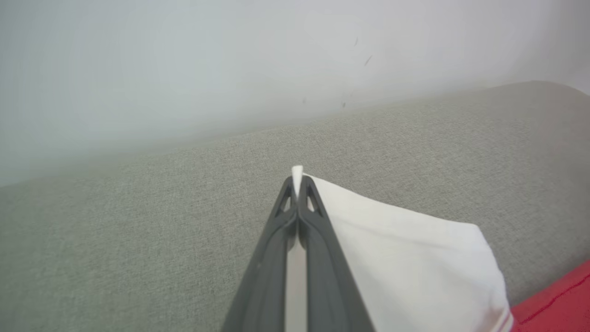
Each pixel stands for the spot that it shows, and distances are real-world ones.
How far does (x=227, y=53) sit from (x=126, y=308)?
0.30 meters

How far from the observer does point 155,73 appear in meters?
0.30

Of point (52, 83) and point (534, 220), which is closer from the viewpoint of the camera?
point (534, 220)

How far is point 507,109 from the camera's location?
1.009 ft

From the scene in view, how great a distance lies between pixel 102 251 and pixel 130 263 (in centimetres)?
2.8

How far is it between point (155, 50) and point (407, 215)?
0.34m

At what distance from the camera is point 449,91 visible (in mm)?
511

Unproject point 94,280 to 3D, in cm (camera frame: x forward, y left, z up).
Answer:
(14.8, 13.7, -8.4)

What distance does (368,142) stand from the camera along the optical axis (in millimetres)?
251

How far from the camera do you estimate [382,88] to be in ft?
1.47

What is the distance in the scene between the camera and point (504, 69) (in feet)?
1.68

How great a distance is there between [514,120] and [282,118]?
0.35m

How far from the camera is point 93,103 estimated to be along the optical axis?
30.6cm

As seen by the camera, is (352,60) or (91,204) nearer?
(91,204)

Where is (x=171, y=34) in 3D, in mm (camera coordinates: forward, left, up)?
(275, 152, 156)

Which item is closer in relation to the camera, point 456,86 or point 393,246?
point 393,246

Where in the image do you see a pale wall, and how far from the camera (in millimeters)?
[230, 59], 319 millimeters

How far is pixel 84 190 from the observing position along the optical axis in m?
0.20
